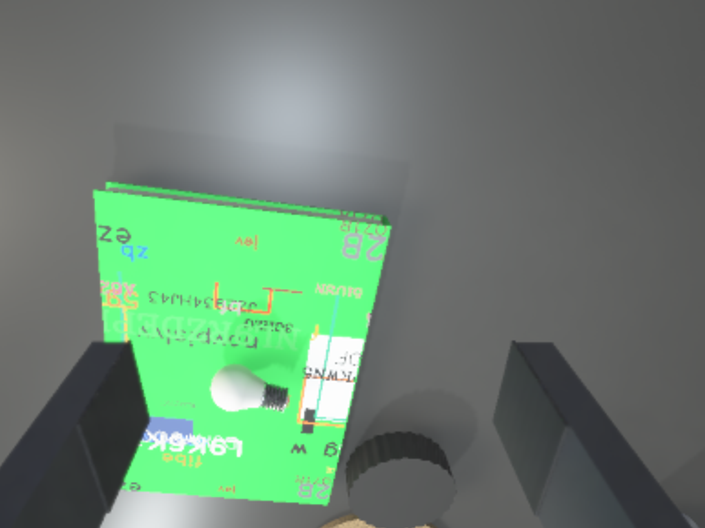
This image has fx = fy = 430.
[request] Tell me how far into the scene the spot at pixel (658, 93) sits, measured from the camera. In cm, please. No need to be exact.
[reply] 18 centimeters, roughly.
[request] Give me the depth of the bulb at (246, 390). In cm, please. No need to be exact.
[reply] 19 centimeters from the camera.
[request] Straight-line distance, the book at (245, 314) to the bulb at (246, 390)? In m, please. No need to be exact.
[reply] Around 0.03 meters, point to point.
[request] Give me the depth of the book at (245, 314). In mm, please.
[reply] Roughly 194 millimeters.
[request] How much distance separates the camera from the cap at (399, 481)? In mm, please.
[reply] The camera is 246 millimeters from the cap at (399, 481).
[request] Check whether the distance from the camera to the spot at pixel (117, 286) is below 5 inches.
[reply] No
